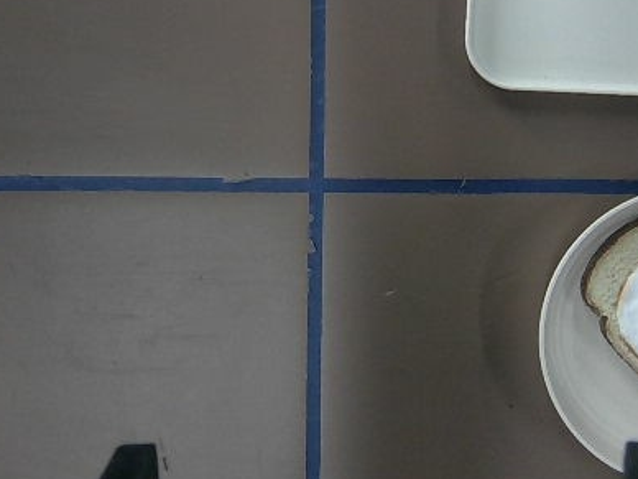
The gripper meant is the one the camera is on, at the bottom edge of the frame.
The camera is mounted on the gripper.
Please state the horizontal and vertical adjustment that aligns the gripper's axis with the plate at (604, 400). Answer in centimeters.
right: 17.5 cm and down: 12.7 cm
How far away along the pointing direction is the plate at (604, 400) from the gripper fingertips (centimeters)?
about 34.9 cm
